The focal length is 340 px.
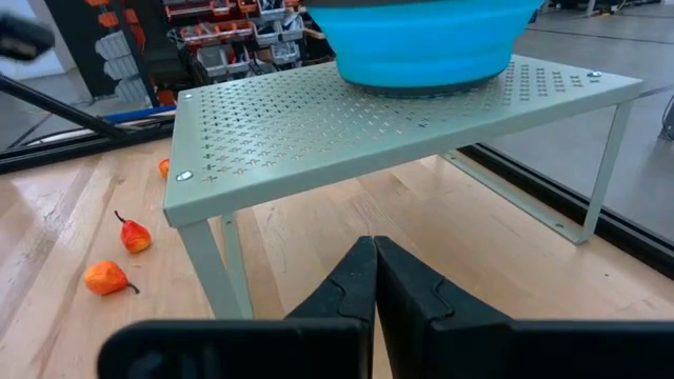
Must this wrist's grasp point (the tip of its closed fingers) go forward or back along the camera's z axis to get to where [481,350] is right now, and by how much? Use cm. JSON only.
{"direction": "back", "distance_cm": 6.9}

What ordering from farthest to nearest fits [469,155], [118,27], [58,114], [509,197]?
[118,27], [58,114], [469,155], [509,197]

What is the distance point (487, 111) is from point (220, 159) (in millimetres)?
170

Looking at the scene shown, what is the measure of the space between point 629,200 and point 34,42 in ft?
7.345

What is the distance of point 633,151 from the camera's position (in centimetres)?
208.3

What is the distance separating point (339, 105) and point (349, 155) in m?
0.082

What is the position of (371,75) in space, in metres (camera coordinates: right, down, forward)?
(0.024, -0.085, 0.249)

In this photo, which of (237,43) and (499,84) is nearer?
(499,84)

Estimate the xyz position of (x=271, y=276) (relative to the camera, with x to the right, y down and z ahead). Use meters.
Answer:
(-0.064, 0.081, 0.325)

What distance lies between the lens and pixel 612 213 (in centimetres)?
32.3

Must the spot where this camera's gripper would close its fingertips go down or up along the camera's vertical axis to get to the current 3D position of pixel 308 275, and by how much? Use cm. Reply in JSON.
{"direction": "down", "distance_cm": 6.1}

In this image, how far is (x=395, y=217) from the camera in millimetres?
380

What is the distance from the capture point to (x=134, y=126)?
67.0 centimetres

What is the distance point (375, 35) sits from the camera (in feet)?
0.722

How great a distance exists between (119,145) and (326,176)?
2.048 ft

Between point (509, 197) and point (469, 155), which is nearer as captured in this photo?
point (509, 197)

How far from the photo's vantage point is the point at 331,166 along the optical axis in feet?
0.596

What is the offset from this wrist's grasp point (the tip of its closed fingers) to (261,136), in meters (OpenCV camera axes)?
(-0.061, -0.055, 0.113)

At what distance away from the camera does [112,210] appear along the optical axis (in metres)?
0.460

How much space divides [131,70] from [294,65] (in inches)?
46.87

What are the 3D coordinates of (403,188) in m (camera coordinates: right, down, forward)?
(0.082, -0.003, 0.428)

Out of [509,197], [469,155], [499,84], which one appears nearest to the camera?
[499,84]

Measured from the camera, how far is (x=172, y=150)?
22.0 cm

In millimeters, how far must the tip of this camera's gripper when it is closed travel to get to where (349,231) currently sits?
262

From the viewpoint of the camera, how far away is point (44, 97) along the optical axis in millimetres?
574

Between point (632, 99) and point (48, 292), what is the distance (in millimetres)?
540
